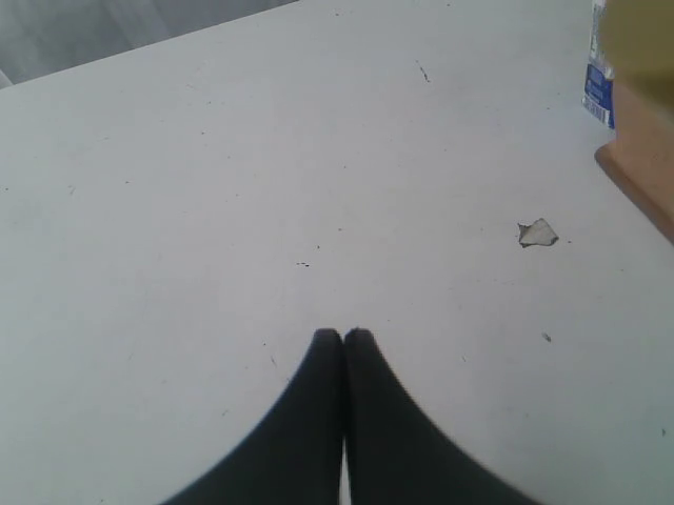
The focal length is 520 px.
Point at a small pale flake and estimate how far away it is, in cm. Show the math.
Pixel: (537, 233)
Edges: (520, 234), (553, 231)
Apparent size = √((553 - 520)² + (234 - 231)²) = 33 px
Actual size ≈ 1.8 cm
Depth = focal length × actual size / apparent size = 520 × 1.8 / 33 = 28.4 cm
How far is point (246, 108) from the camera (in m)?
0.472
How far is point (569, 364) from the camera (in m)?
0.234
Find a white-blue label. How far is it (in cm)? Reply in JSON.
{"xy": [599, 88], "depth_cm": 33.6}
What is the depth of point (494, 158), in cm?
34.8
